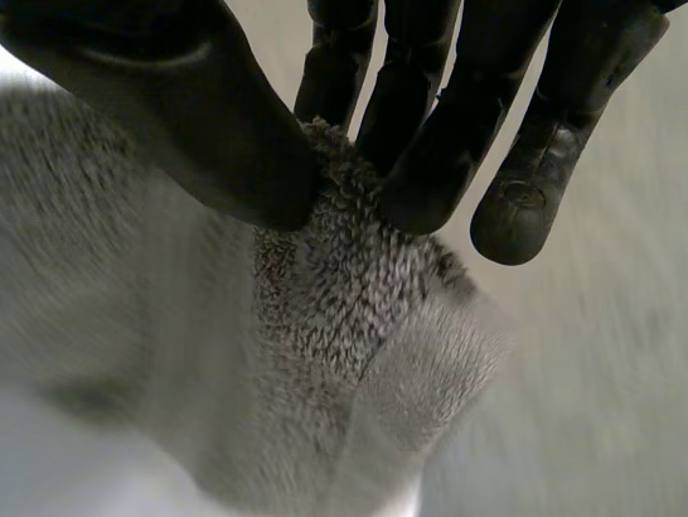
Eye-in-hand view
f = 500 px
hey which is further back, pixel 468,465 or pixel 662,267 Pixel 468,465 is more distant.
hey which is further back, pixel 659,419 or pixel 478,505 Pixel 478,505 is more distant.
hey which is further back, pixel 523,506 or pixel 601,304 Pixel 523,506 is more distant.
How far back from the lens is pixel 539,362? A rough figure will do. 25 inches, roughly.
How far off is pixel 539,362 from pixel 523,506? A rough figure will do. I get 9 inches.
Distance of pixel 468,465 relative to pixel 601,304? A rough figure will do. Roughly 12 inches in a straight line.
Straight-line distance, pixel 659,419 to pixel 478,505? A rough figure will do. Somewhere around 11 inches.
